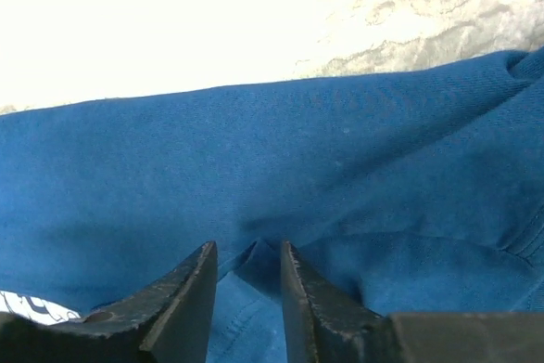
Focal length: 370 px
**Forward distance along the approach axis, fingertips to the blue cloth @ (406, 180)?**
Approx. 14 mm

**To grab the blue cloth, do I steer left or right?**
Right

